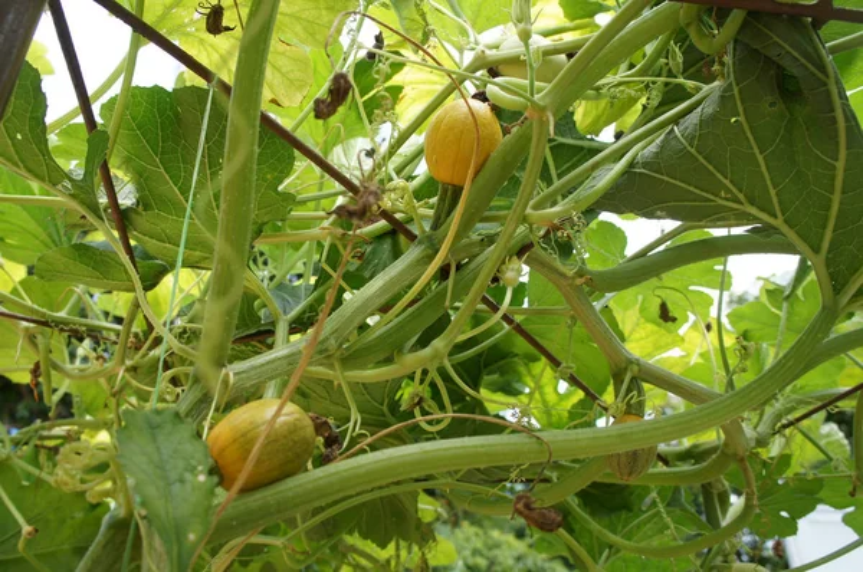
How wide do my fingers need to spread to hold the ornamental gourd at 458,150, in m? 0.044 m
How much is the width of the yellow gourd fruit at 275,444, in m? 0.049 m
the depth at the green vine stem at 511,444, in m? 0.821 m
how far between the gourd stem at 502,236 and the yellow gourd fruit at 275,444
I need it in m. 0.210 m
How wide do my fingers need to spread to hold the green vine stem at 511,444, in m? 0.017 m
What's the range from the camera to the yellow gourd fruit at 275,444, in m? 0.749 m
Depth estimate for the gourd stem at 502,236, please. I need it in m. 0.838 m
